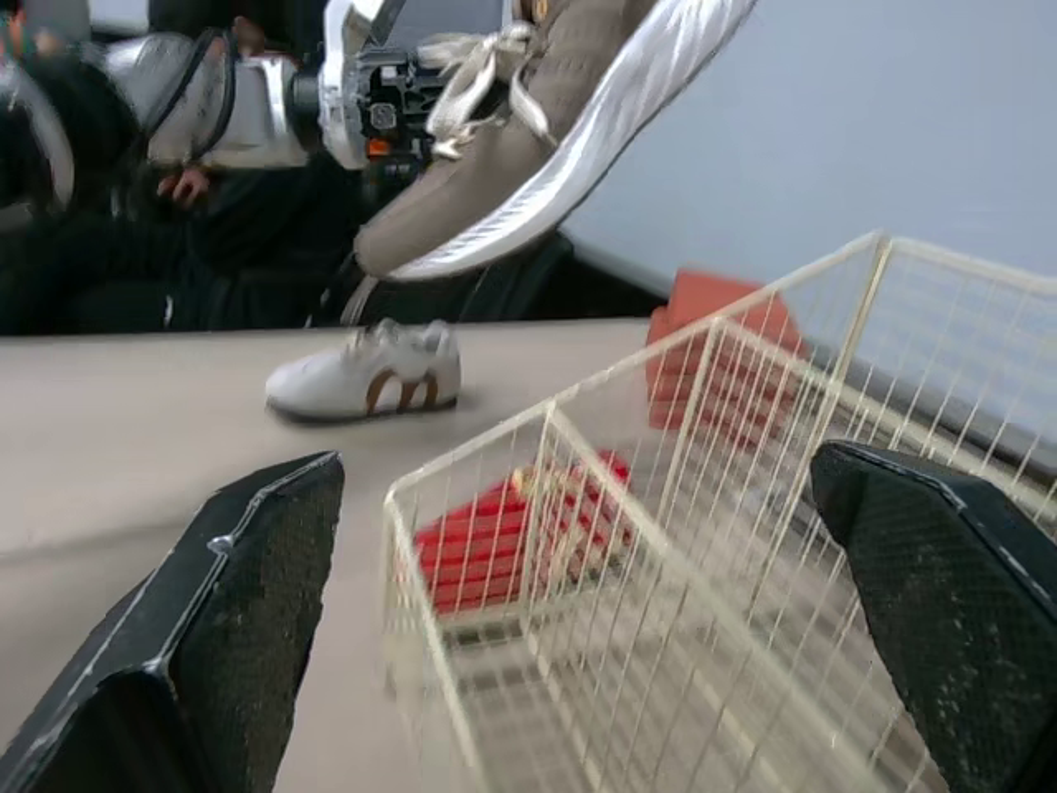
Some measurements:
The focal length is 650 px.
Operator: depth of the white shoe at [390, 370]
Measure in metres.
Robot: 0.498 m
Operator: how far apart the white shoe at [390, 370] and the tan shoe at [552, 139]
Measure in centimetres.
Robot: 25.1 cm
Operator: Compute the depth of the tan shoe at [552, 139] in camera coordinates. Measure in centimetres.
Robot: 29.8 cm
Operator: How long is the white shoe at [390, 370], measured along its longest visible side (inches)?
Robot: 5.7 in
